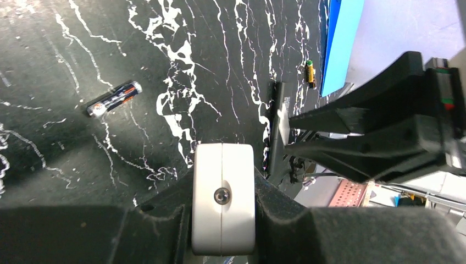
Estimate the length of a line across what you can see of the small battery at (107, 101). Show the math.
Real size ≈ 4.3 cm
Endpoints: (88, 113), (139, 84)
Size in the image = √((139 − 88)² + (113 − 84)²) = 59 px
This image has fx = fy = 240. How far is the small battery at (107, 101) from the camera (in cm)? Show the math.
Distance = focal length × real size / size in the image = 240 × 4.3 / 59 = 17.5 cm
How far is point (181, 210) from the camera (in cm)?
8.0
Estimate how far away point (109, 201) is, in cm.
20.0
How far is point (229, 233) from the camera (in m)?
0.082
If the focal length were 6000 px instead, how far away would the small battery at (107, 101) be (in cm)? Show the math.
Distance = focal length × real size / size in the image = 6000 × 4.3 / 59 = 437.3 cm
